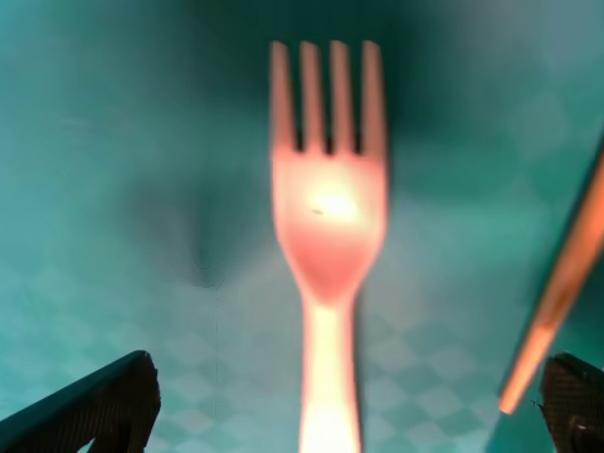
### Determine the vertical component, in the gripper camera image, of the white plastic fork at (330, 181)'s offset from the gripper's pointing line.
up 0.042 metres

### What is the projected distance from the fingertips to the white plastic fork along the approach direction?
0.014 metres

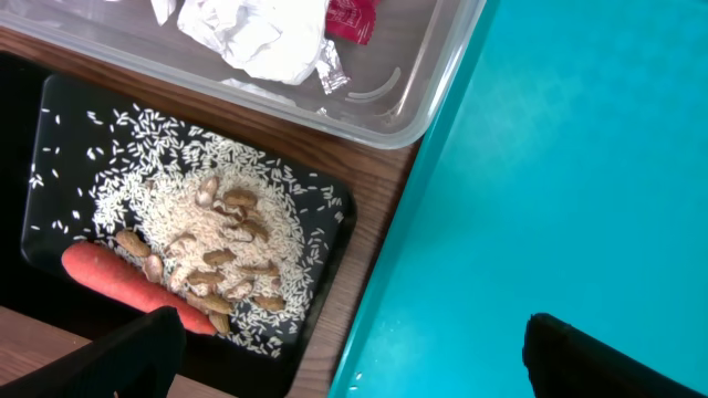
### Determine the vertical component, in the gripper camera image, of the black tray at (251, 375)'s offset from the gripper's pointing line.
down 0.187 metres

### What is the projected distance from the fingertips to the black tray at (251, 375) along the approach direction?
0.130 metres

